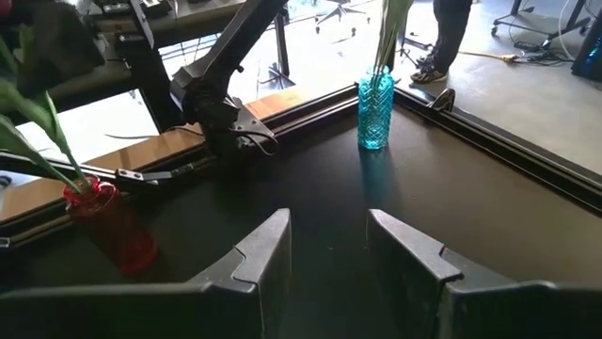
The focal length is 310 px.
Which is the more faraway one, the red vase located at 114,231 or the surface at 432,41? surface at 432,41
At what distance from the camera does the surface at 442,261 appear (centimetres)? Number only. 6.8
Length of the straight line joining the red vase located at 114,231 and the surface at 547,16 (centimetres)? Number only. 408.7
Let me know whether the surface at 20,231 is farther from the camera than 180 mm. Yes.
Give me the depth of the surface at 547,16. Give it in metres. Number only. 3.035
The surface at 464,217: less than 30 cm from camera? No.
